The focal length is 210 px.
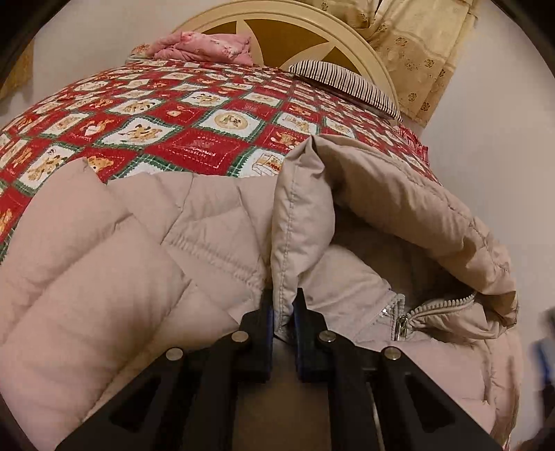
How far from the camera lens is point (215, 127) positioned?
0.256 m

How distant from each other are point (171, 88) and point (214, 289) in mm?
488

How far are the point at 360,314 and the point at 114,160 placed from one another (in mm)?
255

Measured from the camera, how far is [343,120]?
1.718 feet

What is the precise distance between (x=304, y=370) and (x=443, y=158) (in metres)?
2.017

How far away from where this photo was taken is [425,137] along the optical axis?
1.265 metres

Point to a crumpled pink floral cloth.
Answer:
[205,47]

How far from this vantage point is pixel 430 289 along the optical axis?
0.450ft

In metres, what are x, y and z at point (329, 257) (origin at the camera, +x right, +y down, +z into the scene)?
(0.032, 0.013, 0.132)

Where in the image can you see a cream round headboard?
(277, 24)

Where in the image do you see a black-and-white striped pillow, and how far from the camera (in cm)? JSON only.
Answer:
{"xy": [350, 86], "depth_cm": 85.1}

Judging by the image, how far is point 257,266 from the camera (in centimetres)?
12.3

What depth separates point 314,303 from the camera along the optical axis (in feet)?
0.377

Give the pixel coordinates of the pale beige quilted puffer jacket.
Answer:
(103, 263)

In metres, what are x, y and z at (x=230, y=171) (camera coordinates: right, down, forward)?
(-0.048, -0.064, 0.197)

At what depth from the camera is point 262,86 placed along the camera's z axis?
1.740 feet

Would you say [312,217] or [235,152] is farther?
[235,152]

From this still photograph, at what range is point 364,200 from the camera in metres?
0.120

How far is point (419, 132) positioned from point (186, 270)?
182.2 centimetres

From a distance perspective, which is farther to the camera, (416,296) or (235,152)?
(235,152)

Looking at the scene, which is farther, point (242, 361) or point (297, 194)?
point (297, 194)
